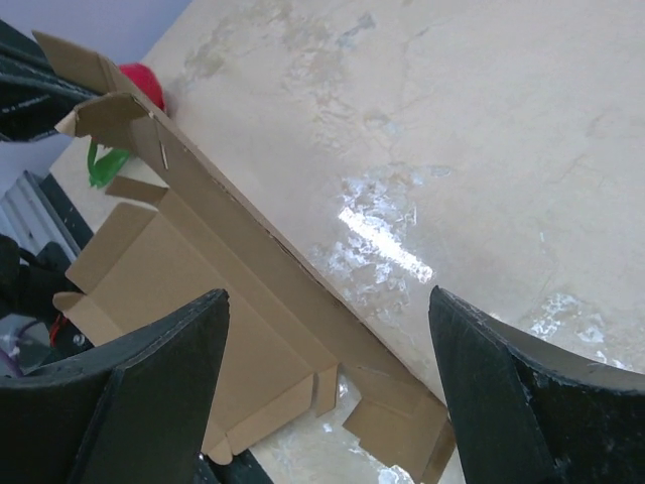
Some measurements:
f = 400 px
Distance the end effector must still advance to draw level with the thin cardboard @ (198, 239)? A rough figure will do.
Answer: About 13 cm
